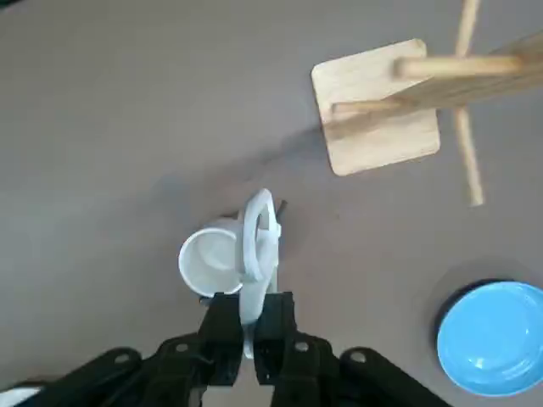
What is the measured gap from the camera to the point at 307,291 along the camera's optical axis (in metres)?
0.53

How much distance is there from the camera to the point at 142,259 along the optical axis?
0.52 metres

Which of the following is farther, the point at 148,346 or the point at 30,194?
the point at 148,346

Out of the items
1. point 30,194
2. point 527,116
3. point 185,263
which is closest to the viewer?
point 185,263

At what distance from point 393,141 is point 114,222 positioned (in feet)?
1.44

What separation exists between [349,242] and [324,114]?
0.20 meters

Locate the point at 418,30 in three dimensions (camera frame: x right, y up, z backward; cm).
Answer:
(20.2, 24.6, -45.4)

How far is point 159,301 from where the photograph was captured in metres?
0.54

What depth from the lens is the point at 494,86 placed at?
0.20 m

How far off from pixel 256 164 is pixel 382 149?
0.18 m

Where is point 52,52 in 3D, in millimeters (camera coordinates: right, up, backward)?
(-318, 221, -466)

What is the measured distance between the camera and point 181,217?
0.51 m

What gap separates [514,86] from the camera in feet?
0.65

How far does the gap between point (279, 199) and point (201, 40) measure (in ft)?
0.83

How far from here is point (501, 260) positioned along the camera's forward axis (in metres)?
0.51

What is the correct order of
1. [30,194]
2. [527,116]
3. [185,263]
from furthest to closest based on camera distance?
1. [30,194]
2. [527,116]
3. [185,263]

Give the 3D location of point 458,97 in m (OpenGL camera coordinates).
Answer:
(0.139, 0.082, -0.245)

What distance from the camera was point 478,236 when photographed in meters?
0.51

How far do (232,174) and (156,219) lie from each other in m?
0.14

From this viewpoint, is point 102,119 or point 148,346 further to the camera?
point 148,346

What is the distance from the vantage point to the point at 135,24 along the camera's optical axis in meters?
0.46

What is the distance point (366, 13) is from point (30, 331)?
728 millimetres

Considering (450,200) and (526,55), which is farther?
(450,200)
